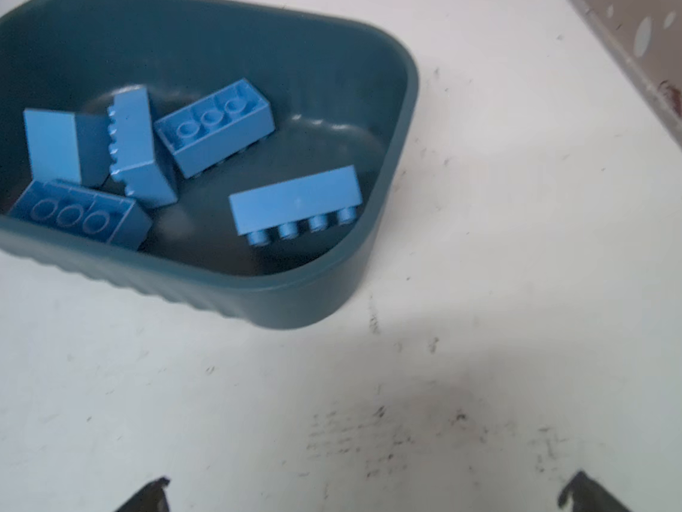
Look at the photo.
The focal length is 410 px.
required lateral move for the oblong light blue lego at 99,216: Left
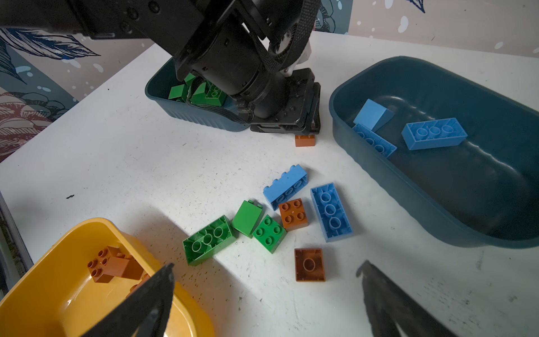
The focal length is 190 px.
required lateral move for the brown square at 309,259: Right
